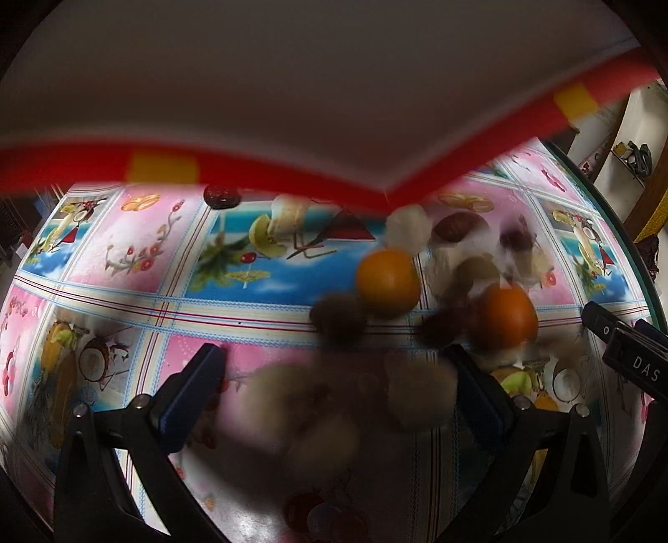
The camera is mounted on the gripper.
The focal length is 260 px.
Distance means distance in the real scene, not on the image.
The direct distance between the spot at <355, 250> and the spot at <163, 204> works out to 16.6cm.
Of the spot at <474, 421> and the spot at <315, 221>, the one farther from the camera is the spot at <315, 221>.
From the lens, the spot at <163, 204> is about 17.9cm away.
